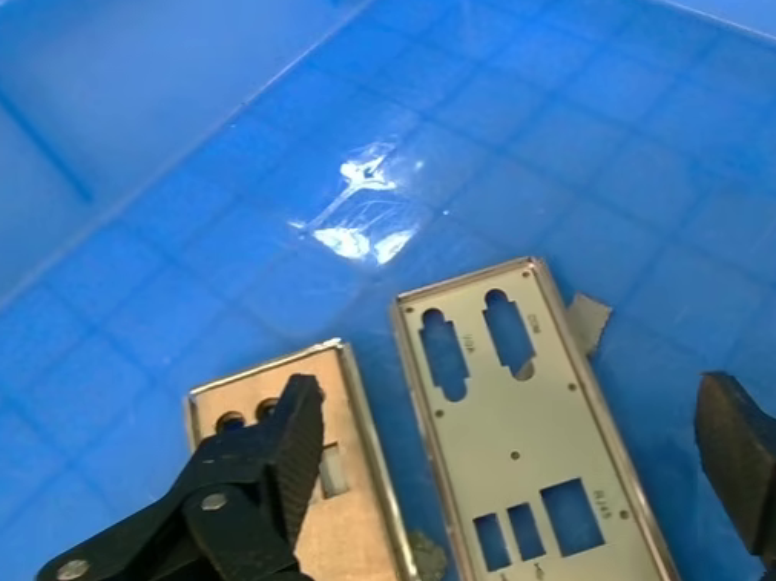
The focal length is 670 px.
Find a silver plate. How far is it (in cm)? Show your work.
Location: (520, 436)
Endpoints: (448, 518), (628, 463)
Size in the image = √((628 - 448)² + (518 - 463)²) = 188 px
Actual size ≈ 4.7 cm
Distance = focal length × actual size / size in the image = 670 × 4.7 / 188 = 16.8 cm
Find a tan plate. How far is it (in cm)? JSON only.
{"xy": [353, 549], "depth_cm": 15.9}
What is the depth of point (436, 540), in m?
0.164
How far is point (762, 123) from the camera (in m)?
0.217
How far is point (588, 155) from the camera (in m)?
0.219
